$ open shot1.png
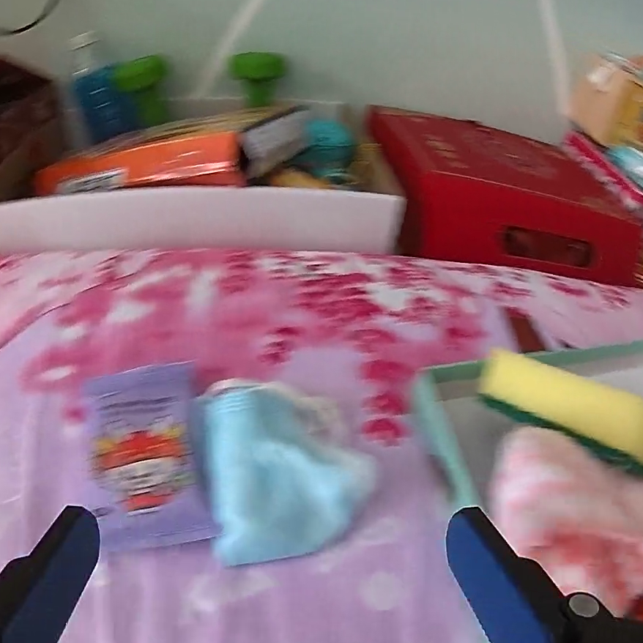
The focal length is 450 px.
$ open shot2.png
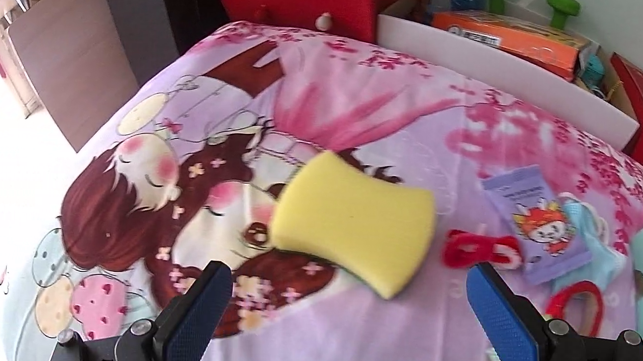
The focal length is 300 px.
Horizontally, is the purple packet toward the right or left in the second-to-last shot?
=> left
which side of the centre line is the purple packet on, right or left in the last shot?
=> right
